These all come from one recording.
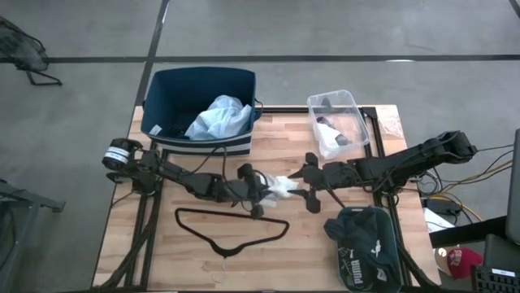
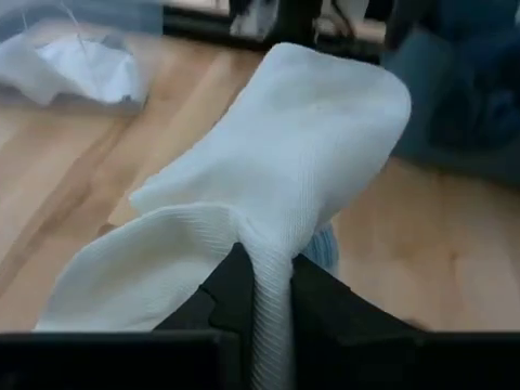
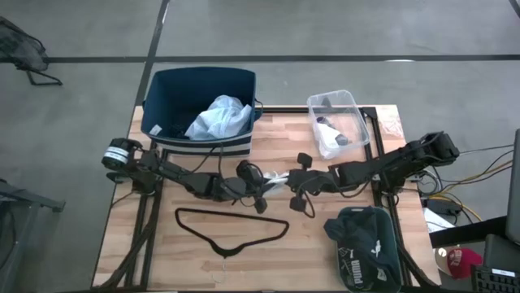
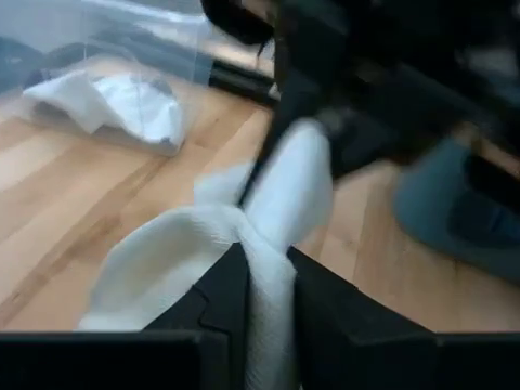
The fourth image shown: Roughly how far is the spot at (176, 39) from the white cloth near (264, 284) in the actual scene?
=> ~10.4 inches.
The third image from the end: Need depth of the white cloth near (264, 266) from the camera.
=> ~3.4 inches.
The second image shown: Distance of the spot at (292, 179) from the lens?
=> ~4.1 inches.
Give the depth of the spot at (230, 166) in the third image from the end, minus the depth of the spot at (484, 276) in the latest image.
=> -9.3 inches.
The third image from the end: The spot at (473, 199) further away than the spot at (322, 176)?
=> Yes.
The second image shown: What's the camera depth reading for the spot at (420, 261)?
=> ~10.9 inches.
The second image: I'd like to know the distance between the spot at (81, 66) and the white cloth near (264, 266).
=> ~12.5 inches.
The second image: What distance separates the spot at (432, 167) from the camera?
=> ~14.0 inches.
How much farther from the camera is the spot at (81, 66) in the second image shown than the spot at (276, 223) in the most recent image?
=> 8.3 inches.
